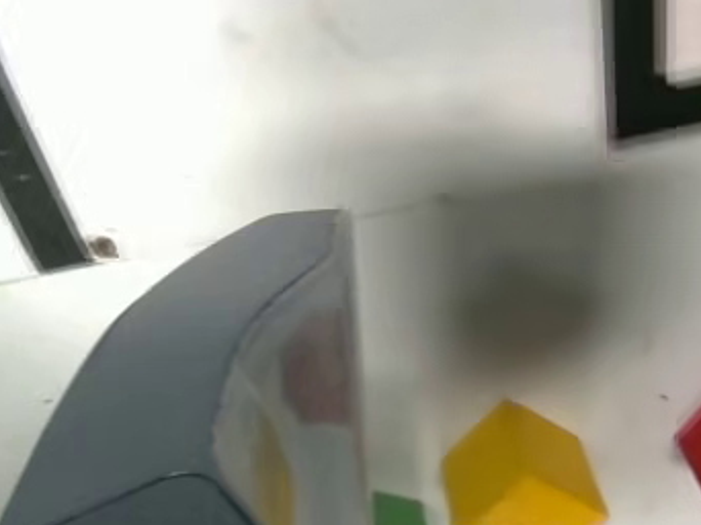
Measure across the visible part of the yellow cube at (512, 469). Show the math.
Physical size ≈ 5.7 cm
Endpoints: (446, 458), (597, 484)
Apparent size = √((597 - 446)² + (484 - 458)²) = 153 px
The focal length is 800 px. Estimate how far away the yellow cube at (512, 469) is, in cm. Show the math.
Depth = focal length × physical size / apparent size = 800 × 5.7 / 153 = 29.8 cm
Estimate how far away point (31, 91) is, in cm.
23.3
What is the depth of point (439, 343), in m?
0.29
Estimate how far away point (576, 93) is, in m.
0.24
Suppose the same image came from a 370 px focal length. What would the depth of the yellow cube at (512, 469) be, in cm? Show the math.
Depth = focal length × physical size / apparent size = 370 × 5.7 / 153 = 13.8 cm
